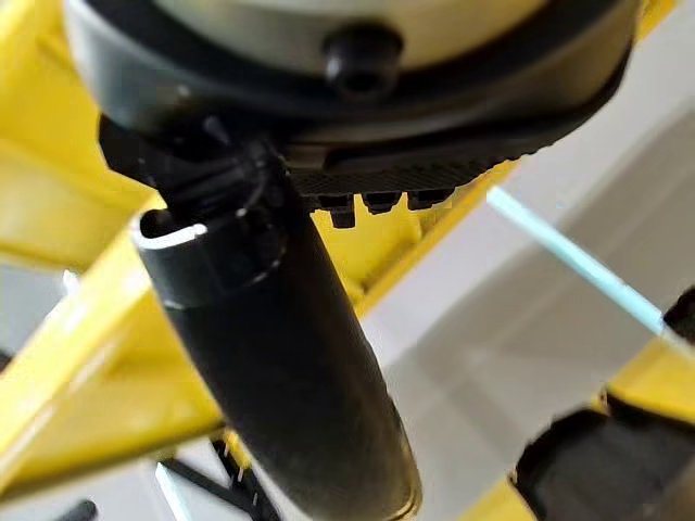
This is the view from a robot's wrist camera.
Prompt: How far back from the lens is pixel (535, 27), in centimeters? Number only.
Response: 4.7

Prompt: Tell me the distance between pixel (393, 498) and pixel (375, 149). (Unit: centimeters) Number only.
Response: 9.5

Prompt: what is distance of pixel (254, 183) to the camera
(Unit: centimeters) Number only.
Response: 5.3

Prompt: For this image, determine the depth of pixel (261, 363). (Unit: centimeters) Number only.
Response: 6.2

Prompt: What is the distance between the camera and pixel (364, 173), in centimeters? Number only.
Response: 7.1

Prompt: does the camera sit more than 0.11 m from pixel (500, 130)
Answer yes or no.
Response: no

